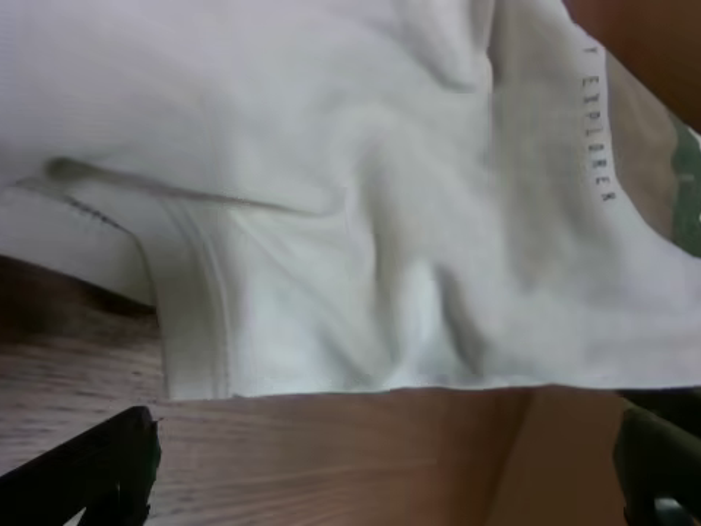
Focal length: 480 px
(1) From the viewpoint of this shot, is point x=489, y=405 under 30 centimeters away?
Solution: No
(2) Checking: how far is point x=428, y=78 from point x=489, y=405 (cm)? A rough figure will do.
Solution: 45 centimeters
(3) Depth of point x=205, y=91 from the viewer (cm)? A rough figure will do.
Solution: 9 centimeters
